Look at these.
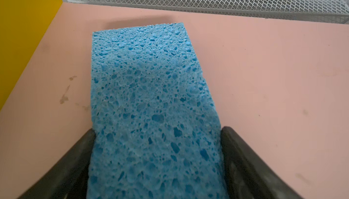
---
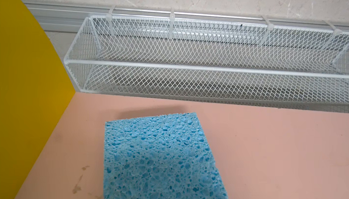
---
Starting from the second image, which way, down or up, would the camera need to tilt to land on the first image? Down
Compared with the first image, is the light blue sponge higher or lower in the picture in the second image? Lower
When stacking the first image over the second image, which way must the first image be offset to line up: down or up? Down
